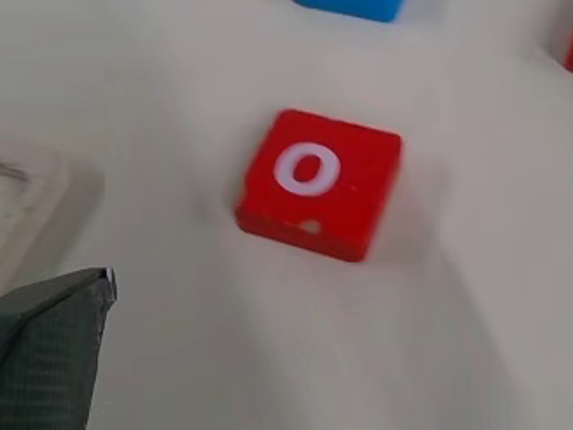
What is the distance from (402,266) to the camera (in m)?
0.15

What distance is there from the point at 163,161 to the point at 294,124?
37 mm

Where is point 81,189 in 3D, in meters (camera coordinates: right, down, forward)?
(-0.051, -0.006, 0.175)

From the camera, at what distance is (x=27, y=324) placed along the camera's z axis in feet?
0.25

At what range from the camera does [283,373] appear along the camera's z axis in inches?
5.66

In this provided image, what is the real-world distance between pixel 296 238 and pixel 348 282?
0.01 meters

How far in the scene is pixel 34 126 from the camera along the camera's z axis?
0.18 meters

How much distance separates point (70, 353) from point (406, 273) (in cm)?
8.5

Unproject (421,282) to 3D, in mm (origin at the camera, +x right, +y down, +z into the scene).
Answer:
(30, 15, 151)

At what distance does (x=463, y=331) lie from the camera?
143 mm

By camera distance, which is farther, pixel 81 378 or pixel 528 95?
pixel 528 95

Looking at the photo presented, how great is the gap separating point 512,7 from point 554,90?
3.3cm

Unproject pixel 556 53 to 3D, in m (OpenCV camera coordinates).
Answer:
(0.073, -0.044, 0.183)

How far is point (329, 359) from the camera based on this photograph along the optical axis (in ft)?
0.47

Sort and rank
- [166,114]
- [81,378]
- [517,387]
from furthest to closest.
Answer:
[166,114] → [517,387] → [81,378]

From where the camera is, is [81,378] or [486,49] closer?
[81,378]

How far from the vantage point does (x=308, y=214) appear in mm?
150

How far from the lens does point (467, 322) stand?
144 millimetres

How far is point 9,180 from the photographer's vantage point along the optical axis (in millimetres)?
177

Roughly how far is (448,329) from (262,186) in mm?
51

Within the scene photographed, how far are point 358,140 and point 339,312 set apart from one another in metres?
0.04

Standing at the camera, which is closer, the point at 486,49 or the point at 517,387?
the point at 517,387

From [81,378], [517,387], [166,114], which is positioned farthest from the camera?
[166,114]
